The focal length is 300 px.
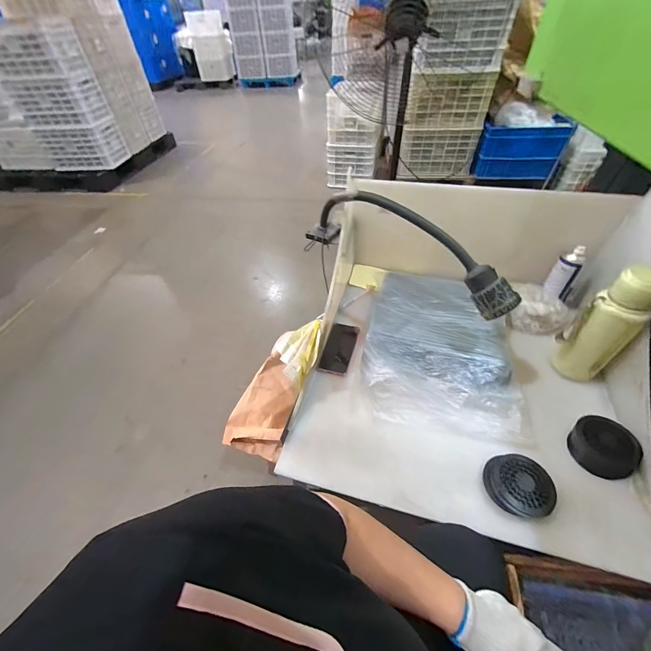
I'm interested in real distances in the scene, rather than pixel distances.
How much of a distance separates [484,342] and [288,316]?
3.615 feet

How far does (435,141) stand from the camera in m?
2.006

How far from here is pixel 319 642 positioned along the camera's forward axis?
0.612ft

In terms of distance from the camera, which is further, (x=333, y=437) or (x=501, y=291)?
(x=333, y=437)

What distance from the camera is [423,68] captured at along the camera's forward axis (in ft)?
5.793

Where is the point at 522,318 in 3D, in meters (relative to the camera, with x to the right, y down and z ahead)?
(0.518, -0.019, 0.793)

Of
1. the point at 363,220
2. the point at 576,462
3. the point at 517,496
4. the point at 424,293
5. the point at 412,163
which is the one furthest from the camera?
the point at 412,163

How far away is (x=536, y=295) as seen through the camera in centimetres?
80.1

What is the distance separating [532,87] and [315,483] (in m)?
1.488

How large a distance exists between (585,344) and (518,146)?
6.201 feet

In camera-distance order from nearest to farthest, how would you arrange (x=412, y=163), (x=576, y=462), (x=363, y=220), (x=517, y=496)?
1. (x=517, y=496)
2. (x=576, y=462)
3. (x=363, y=220)
4. (x=412, y=163)

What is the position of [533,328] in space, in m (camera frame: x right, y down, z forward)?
(0.539, 0.009, 0.783)

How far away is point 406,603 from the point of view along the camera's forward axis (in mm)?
363

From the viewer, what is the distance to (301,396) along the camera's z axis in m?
0.667

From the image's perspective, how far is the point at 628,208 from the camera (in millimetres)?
706

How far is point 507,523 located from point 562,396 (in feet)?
1.101

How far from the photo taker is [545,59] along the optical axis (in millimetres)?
1028

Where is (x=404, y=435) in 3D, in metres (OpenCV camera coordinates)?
(0.167, 0.232, 0.639)

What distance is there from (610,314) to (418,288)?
0.381m

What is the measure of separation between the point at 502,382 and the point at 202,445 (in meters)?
1.090

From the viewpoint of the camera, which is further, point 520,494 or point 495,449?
point 495,449

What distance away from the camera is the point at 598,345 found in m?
0.617

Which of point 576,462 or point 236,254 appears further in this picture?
point 236,254
